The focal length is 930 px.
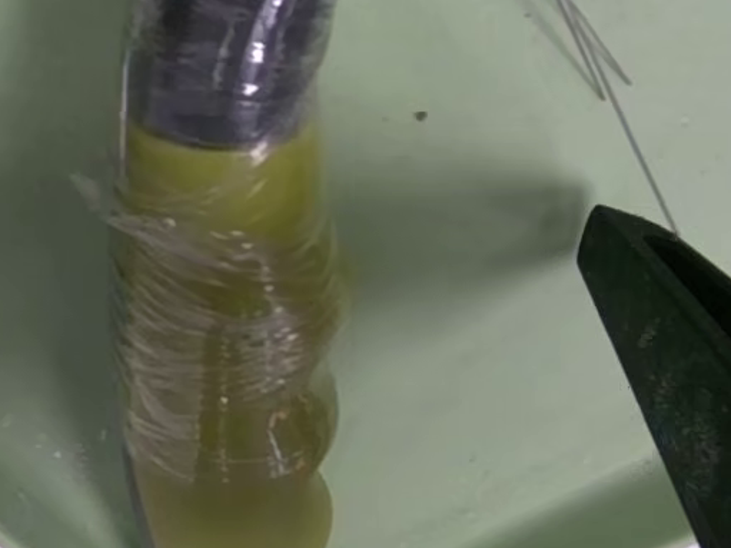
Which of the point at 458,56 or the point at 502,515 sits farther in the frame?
the point at 502,515

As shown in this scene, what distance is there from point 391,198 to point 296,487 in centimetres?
4.1

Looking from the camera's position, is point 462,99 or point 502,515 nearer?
point 462,99

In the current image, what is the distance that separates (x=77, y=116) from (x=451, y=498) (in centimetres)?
9.3

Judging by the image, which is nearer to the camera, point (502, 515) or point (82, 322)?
point (82, 322)

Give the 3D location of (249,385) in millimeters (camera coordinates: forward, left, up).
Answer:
(106, 14, -13)

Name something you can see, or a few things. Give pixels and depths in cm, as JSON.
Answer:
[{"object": "hand brush", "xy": [228, 431], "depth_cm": 11.0}]

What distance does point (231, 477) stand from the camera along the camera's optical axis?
0.376ft

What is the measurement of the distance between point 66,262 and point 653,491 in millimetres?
107

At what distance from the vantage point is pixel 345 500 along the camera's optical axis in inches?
6.40

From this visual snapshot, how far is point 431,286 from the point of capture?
0.462 ft

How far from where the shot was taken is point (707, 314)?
0.348 feet

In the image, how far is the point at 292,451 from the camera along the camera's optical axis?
11.6cm

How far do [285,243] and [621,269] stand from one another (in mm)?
45

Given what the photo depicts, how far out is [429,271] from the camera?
139 millimetres

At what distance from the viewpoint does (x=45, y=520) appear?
5.96 inches

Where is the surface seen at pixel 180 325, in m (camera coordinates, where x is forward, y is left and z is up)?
(0.100, 0.020, -0.006)

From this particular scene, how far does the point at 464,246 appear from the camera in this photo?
138mm
